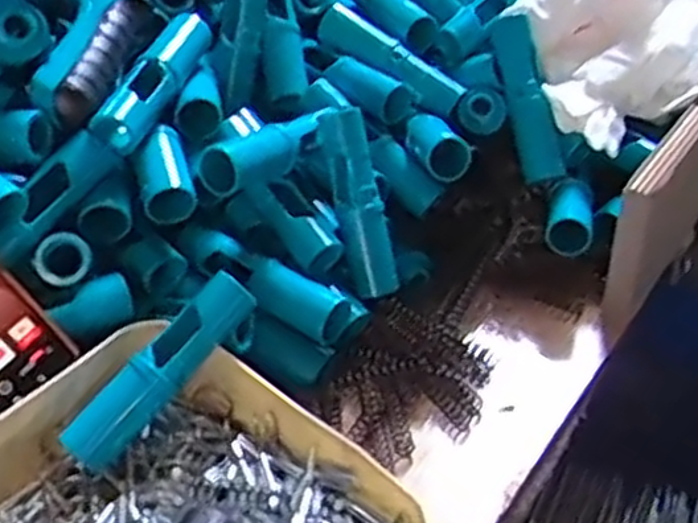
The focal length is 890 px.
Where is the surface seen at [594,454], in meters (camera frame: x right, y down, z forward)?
(0.275, 0.216, 0.999)

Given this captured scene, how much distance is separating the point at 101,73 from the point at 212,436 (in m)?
0.221

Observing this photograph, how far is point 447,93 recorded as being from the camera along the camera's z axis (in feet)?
2.077

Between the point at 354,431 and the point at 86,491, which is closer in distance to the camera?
the point at 86,491

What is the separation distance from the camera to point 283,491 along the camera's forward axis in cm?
46.4

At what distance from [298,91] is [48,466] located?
293 millimetres

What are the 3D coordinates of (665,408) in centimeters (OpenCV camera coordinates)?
(33.5, 15.6, 93.4)

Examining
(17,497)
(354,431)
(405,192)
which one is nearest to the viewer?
(17,497)

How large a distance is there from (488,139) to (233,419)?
267 millimetres

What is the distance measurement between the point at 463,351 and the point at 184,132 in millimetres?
223

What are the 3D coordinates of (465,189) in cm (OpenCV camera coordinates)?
(8.2, -5.1, 62.1)

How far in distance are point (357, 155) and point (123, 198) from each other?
0.471 ft

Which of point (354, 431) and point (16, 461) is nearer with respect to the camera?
point (16, 461)

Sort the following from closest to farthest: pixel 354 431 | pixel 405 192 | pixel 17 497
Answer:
pixel 17 497
pixel 354 431
pixel 405 192

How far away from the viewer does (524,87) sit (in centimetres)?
61.2

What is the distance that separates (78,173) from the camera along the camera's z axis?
0.516 meters

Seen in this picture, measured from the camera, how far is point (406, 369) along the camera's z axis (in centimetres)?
54.5

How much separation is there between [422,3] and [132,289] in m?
0.310

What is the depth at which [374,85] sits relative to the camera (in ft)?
2.026

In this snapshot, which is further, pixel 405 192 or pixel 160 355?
pixel 405 192

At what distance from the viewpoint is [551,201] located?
63.0 centimetres

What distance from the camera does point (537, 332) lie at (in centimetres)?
60.9

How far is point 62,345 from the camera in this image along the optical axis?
49.6 centimetres
